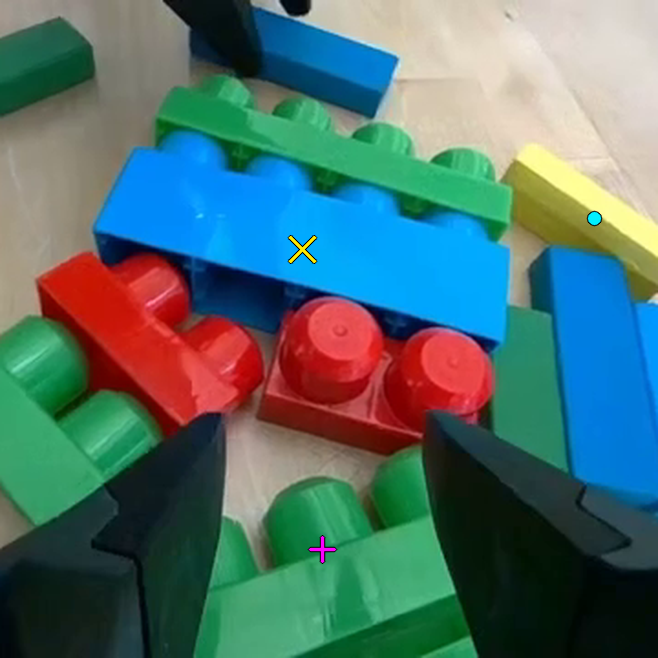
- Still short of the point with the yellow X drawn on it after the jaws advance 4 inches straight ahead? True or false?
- False
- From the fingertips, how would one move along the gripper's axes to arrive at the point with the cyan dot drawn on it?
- 4.3 inches right, 0.7 inches up and 4.9 inches forward
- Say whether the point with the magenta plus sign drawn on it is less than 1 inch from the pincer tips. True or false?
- False
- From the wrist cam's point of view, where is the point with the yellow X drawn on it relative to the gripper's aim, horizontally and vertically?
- 0.0 inches left and 0.6 inches up
